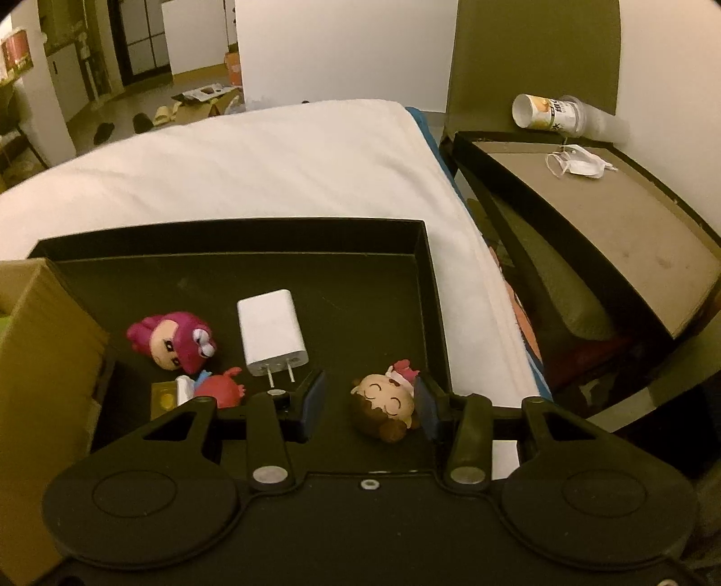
What's the spatial distance between the black tray at x=361, y=289 and the brown-haired figurine at x=387, y=404? (in centimeters) Number only. Answer: 10.0
Judging by the image, how wide do you think the white charger at x=272, y=331 is? (in centimeters) Number only. Answer: 3.7
Depth-wise, which is further back, the black tray at x=361, y=289 or the brown-haired figurine at x=387, y=404? Answer: black tray
How far is the pink doll at x=174, y=341 to the white charger at x=272, y=331? (in centimeters) Number only. Answer: 6.2
